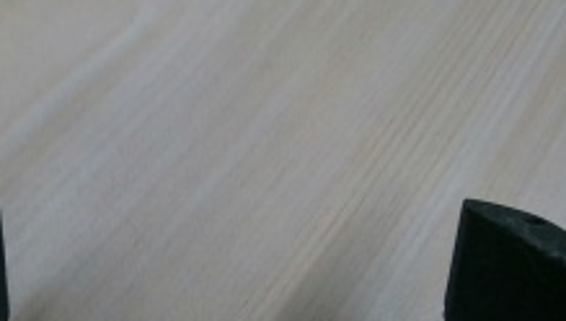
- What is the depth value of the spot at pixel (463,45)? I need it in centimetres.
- 17.1 centimetres
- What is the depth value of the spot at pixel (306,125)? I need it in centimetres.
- 14.3 centimetres
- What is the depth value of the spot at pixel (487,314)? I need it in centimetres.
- 9.3 centimetres
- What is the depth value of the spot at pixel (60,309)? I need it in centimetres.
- 10.6 centimetres
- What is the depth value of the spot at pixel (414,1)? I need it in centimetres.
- 17.5 centimetres
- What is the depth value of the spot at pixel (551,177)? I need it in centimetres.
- 15.5 centimetres
